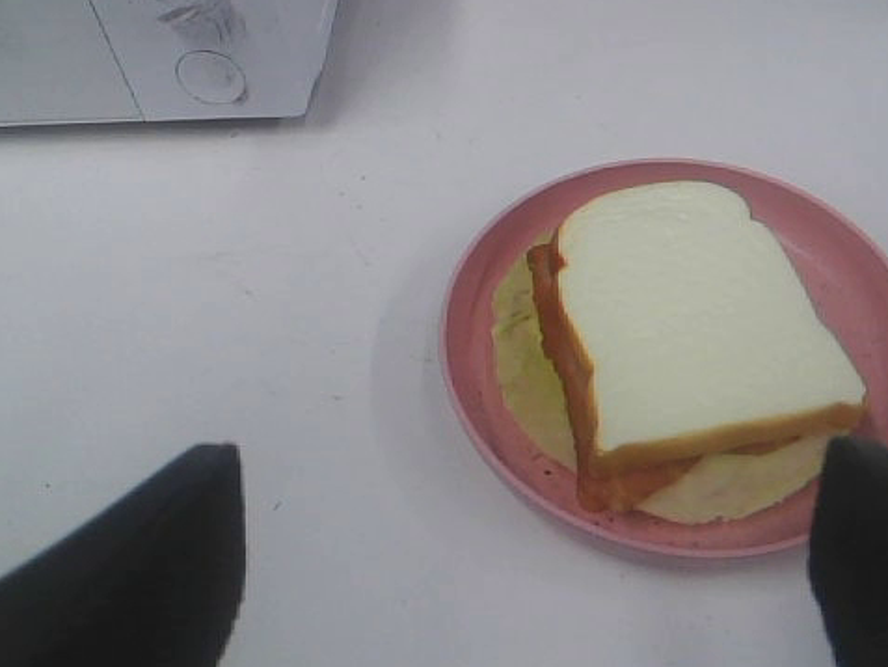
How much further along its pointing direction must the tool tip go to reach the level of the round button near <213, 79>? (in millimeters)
409mm
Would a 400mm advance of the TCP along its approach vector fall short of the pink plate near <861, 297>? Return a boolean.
false
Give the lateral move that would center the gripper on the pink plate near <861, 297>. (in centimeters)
right: 16.0cm
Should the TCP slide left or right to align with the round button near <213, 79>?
left
